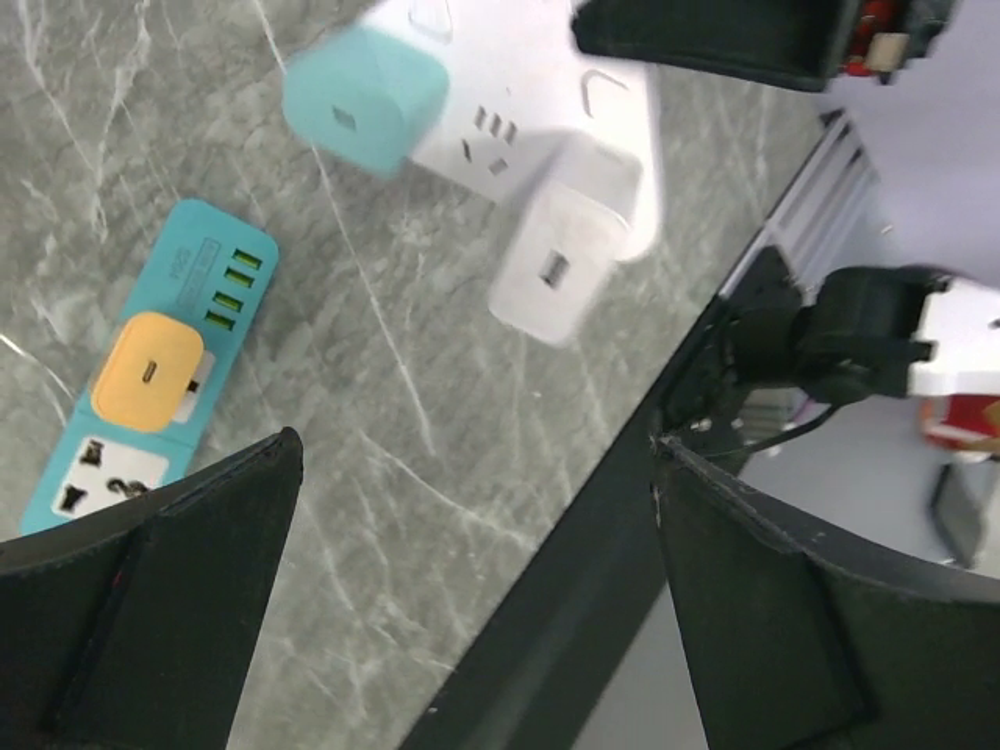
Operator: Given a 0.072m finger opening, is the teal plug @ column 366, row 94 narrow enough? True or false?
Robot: true
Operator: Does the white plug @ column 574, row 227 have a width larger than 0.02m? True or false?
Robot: true
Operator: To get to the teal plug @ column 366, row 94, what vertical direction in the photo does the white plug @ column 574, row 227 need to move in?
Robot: up
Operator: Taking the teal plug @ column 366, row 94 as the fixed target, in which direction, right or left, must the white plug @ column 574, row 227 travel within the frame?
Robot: left
